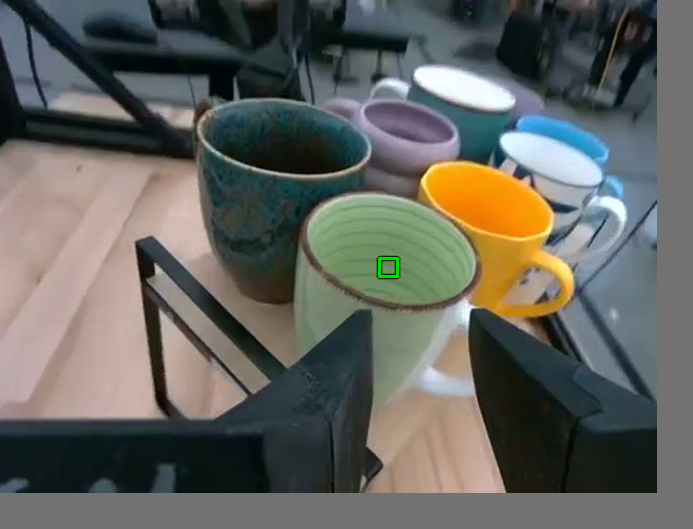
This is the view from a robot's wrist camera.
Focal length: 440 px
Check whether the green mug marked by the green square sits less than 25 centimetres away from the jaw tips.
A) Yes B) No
A) Yes
